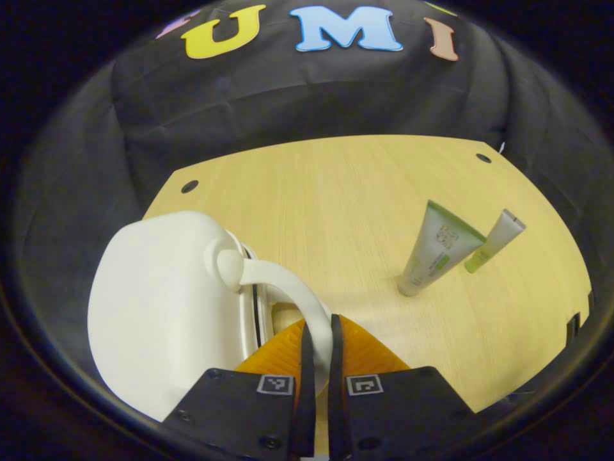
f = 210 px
How much distance separates the camera from the white suitcase at pixel (x=163, y=307)? Roughly is fine. Say it as you would aloud. Answer: One hundred fourteen millimetres
Pixel (x=197, y=217) or pixel (x=217, y=281): which one is farther away from the camera? Answer: Pixel (x=197, y=217)
If you measured from the camera, how much farther would pixel (x=359, y=269) be than pixel (x=149, y=239)? Roughly is fine. Say it as you would aloud. Answer: One hundred forty-three millimetres
Along the viewing direction, how far away is pixel (x=309, y=358)? Roughly is fine. Say it as you would aloud. Answer: Eighty-eight millimetres
